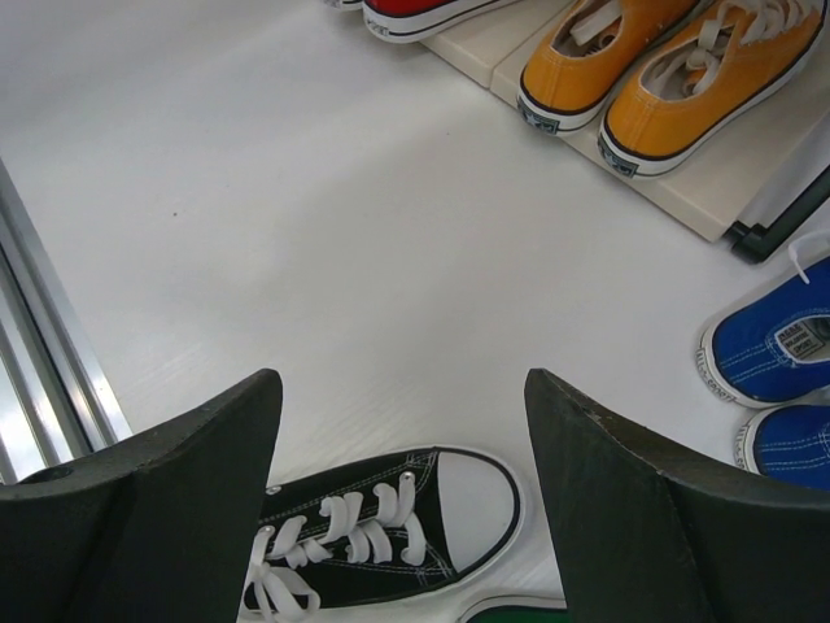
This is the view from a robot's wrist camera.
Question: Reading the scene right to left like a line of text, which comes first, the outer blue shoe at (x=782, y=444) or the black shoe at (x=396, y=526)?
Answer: The outer blue shoe.

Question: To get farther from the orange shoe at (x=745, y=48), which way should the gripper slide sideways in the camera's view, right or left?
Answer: Left.

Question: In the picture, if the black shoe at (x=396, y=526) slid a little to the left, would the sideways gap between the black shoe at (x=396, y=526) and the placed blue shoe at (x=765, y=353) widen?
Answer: Yes.

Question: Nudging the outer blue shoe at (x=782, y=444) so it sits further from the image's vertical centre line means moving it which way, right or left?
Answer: Right.

